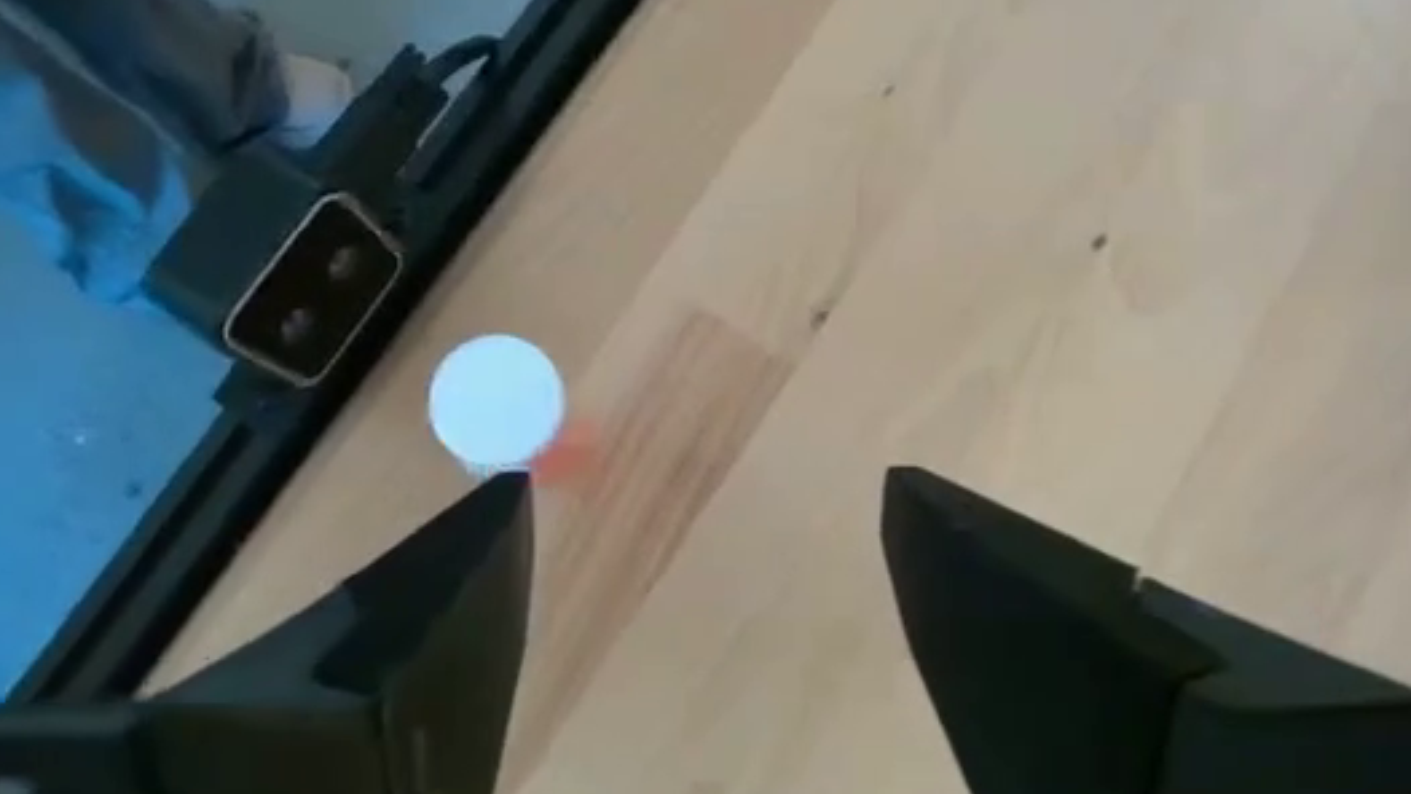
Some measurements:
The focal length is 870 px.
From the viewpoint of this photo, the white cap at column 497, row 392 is 17 cm away.
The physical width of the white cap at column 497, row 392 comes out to 3 cm.
